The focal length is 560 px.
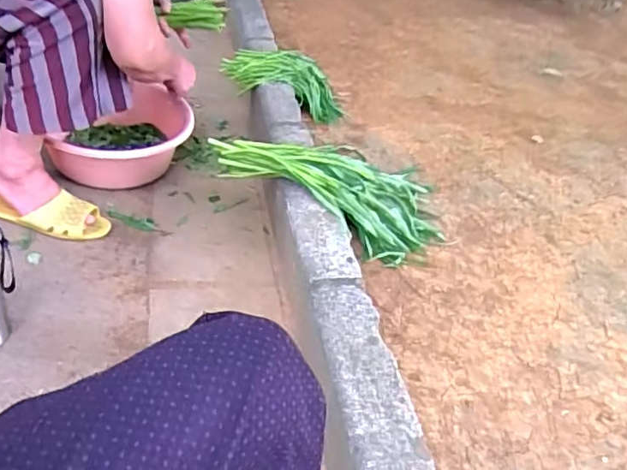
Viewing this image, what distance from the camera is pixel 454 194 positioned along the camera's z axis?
123.2cm

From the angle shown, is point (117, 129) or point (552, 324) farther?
point (117, 129)

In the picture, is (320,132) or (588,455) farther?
(320,132)

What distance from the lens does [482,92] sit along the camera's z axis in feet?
5.591

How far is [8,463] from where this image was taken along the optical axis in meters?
0.262

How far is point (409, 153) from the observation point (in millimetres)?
1348

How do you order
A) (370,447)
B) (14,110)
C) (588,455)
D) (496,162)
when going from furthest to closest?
(496,162)
(14,110)
(588,455)
(370,447)

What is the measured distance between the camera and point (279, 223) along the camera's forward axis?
115.9cm

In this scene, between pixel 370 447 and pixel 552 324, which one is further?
pixel 552 324

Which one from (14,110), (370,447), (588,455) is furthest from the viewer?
(14,110)

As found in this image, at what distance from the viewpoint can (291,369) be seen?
1.056 feet

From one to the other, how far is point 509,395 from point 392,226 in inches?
14.14

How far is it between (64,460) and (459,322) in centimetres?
76.9

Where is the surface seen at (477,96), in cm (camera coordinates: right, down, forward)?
(47.1, -40.0, 167.9)

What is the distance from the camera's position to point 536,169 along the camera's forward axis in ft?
4.618

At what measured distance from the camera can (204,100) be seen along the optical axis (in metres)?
1.540

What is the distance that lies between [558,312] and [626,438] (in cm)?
24.7

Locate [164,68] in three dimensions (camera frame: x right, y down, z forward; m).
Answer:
(-0.257, -0.285, 0.956)

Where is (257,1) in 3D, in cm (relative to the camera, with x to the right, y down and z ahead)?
(-19.7, -80.0, 194.6)

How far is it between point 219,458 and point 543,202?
3.827ft

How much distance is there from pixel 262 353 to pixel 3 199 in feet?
2.899

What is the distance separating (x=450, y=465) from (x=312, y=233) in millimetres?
422

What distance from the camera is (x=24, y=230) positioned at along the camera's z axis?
98.7 centimetres
